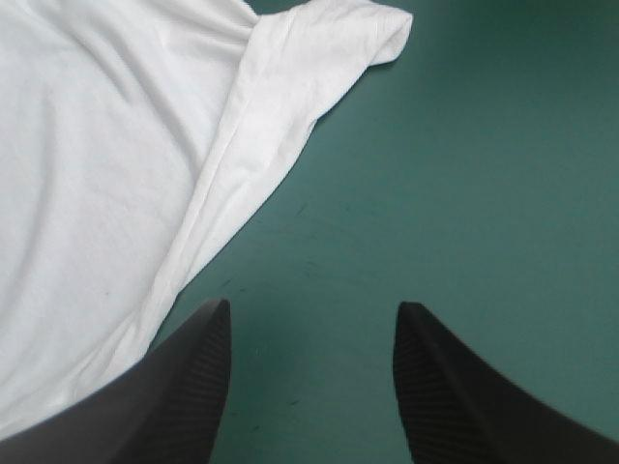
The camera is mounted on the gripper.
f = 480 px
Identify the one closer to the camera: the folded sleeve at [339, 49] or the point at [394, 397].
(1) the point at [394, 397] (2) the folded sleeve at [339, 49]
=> 1
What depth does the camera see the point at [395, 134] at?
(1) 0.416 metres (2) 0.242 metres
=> 1
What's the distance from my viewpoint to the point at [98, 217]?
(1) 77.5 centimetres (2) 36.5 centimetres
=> 2
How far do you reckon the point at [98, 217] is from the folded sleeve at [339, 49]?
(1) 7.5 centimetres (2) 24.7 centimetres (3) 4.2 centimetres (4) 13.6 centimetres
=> 2
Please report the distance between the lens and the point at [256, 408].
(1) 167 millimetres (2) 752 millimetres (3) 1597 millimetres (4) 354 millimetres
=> 4
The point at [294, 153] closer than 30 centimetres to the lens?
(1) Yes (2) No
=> 2
